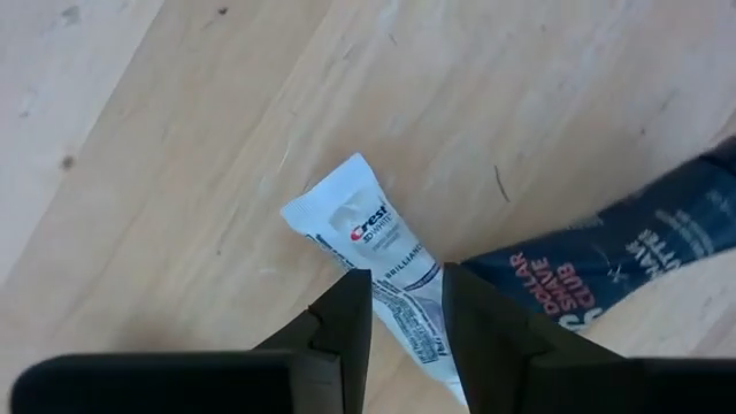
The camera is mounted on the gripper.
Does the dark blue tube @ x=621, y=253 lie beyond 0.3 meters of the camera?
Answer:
no
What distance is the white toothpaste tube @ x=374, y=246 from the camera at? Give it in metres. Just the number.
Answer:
0.125
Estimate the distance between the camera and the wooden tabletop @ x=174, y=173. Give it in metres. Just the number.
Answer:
0.138
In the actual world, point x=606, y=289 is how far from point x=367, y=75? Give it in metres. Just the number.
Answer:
0.107
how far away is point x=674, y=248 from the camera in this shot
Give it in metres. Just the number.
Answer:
0.109
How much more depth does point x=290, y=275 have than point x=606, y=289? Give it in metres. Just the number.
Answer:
0.028
